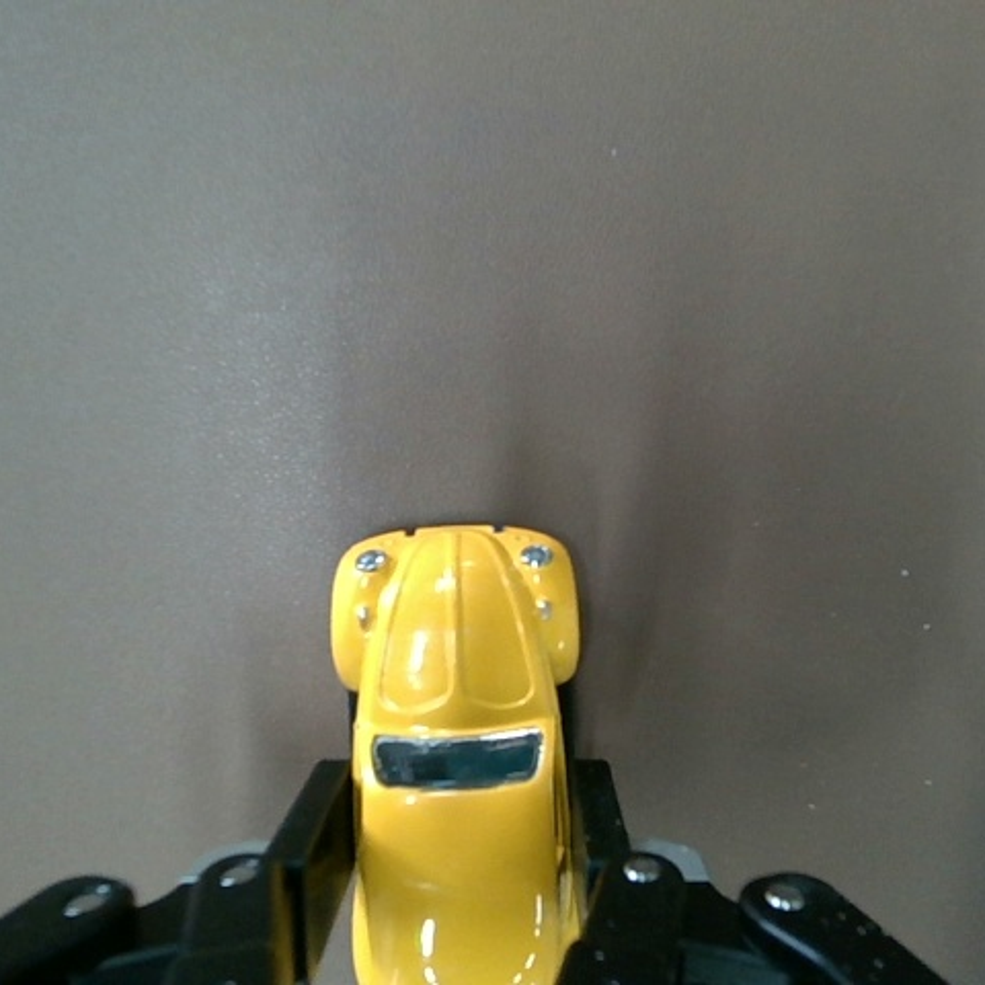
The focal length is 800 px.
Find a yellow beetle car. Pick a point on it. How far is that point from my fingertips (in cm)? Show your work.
Where the fingertips would meet: at (461, 802), depth ≈ 16.4 cm
Yellow beetle car: at (456, 762), depth ≈ 13.8 cm
Ahead = object depth - fingertip depth = 13.8 - 16.4 = -2.6 cm
Right of the fingertips ≈ 0.1 cm
Down from the fingertips ≈ -1.7 cm
Distance = √(ahead² + right² + down²) = √((-2.6)² + 0.1² + (-1.7)²) = 3.1 cm
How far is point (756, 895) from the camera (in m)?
0.11
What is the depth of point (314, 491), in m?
0.17
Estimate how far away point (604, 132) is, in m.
0.16
